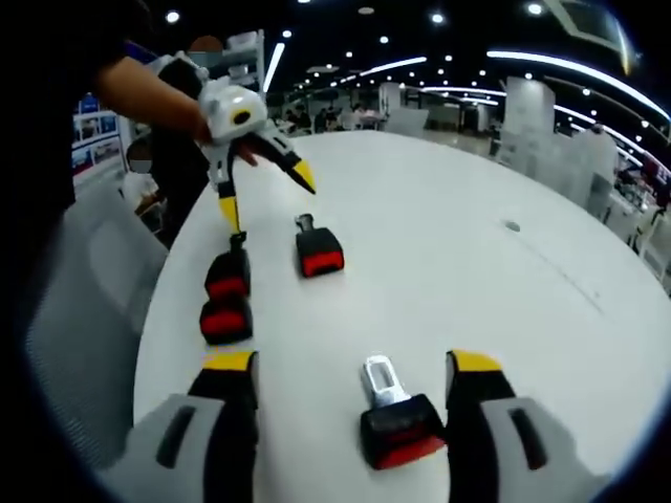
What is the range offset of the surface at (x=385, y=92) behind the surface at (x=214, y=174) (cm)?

441.9

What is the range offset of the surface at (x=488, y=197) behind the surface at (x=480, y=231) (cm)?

12.2

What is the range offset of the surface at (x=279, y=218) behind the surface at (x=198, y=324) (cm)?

17.9

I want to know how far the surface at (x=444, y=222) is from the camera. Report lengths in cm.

34.4

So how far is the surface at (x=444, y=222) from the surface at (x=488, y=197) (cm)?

22.6

